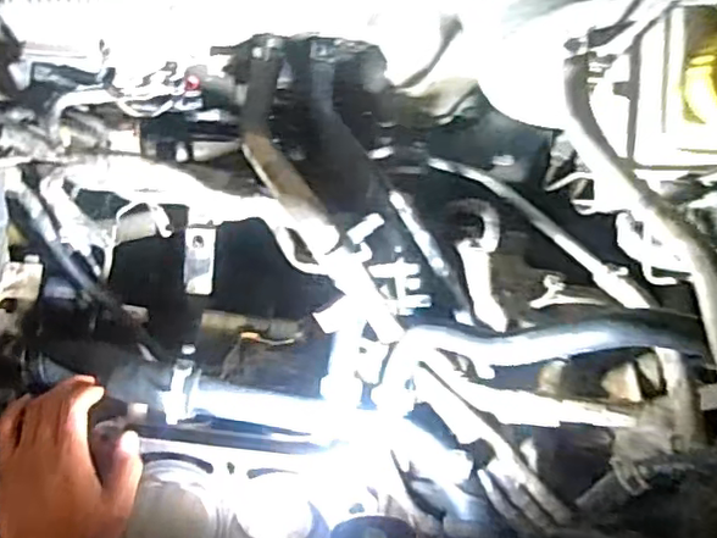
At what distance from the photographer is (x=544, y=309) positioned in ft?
2.310

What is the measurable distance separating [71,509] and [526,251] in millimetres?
560

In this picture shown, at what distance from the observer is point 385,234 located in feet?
2.124

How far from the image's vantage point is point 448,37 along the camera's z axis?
0.645m

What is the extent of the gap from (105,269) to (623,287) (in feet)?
1.625

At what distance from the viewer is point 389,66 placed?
0.683m

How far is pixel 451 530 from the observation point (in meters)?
0.615

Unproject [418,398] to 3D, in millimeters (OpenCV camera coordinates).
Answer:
(43, 110, 633)

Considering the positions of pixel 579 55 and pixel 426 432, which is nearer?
pixel 579 55

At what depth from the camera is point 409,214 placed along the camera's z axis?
651 mm

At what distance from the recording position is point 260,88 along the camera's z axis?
661 millimetres

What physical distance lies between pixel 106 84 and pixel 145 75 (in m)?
0.038

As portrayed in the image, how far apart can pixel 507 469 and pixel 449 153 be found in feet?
1.416

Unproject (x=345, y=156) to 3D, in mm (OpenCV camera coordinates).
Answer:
(-18, -102, 663)

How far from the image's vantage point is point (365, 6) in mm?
631

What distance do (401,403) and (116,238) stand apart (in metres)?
0.352

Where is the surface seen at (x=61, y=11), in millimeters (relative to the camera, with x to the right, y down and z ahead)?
(-248, -216, 553)

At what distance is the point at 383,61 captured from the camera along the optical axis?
2.245 feet

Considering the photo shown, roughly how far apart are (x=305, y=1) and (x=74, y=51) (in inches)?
8.14
